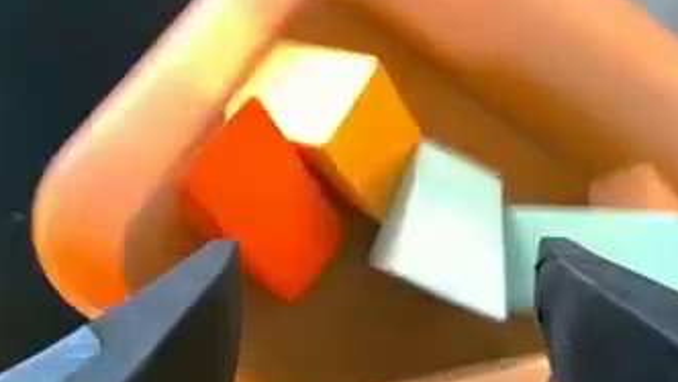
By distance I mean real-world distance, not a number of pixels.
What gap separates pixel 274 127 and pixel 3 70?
8.6 centimetres

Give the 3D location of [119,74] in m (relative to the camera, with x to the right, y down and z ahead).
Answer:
(-0.065, -0.035, 0.195)

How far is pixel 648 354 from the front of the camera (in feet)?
0.248

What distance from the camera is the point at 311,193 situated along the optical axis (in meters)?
0.171

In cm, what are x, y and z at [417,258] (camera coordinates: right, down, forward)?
(1.8, 1.5, 15.1)

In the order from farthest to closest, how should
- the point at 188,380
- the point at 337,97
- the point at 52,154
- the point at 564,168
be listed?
the point at 564,168
the point at 52,154
the point at 337,97
the point at 188,380

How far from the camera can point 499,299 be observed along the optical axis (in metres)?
0.148

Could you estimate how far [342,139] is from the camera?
0.158m

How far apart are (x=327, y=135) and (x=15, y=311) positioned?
3.79 inches

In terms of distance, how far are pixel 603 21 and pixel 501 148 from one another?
5.2 cm

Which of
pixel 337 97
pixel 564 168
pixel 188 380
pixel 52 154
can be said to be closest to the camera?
pixel 188 380

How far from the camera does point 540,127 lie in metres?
0.195

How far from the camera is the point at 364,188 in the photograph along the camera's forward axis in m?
0.165

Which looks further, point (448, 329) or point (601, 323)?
point (448, 329)

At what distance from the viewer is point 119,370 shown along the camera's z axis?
65 mm

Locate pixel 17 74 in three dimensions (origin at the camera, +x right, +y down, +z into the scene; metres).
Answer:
(-0.092, -0.034, 0.188)

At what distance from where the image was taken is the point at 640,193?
19.3cm

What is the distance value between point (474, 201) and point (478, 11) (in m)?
0.049

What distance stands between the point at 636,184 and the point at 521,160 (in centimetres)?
3.3

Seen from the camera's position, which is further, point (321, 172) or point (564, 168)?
point (564, 168)

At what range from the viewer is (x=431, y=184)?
163 millimetres

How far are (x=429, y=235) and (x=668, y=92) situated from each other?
0.073 m

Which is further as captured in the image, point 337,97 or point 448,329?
point 448,329
